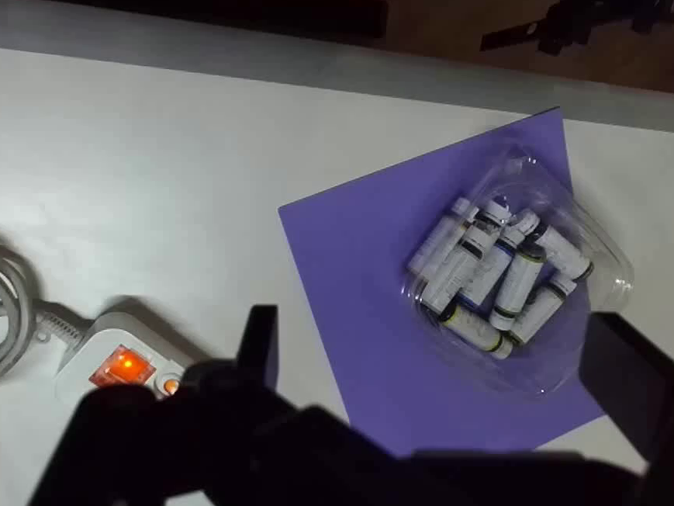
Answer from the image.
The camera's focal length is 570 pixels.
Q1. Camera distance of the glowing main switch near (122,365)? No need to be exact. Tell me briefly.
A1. Somewhere near 0.41 metres.

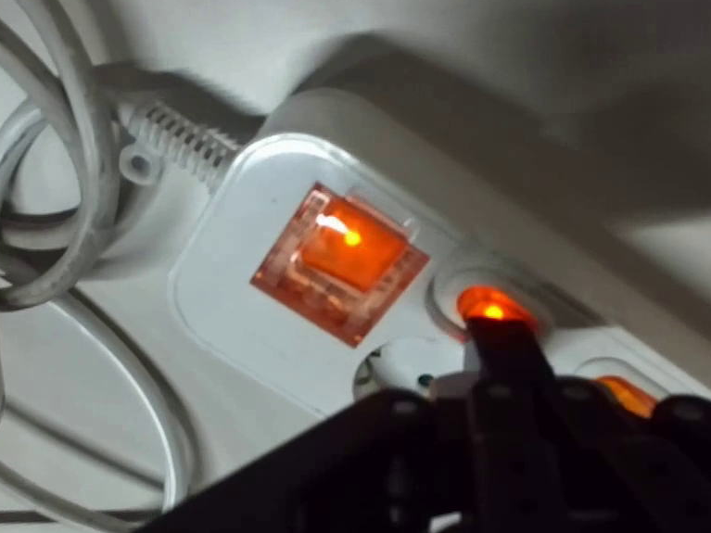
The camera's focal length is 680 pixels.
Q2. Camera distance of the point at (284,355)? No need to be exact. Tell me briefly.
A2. Somewhere near 0.19 metres.

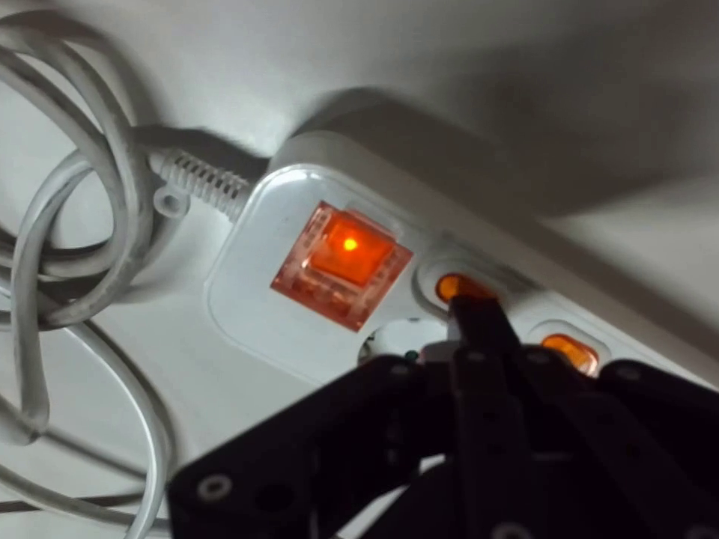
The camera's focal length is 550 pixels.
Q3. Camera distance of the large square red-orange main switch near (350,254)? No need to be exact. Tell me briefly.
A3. Somewhere near 0.17 metres.

